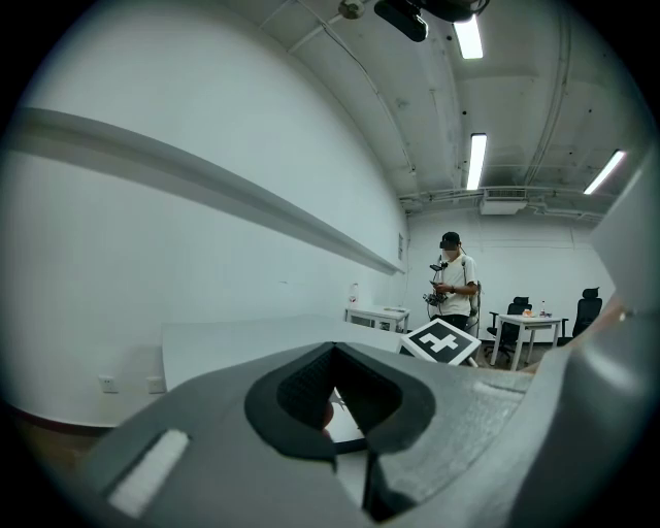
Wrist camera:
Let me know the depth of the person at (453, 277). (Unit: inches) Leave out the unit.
49.1
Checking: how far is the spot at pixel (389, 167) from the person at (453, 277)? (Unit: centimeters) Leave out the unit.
204.0
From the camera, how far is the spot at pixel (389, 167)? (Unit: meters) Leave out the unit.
2.271
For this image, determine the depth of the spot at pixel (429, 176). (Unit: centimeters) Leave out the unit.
244.3
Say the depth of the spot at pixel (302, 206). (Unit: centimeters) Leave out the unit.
97.1
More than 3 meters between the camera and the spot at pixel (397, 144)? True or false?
False
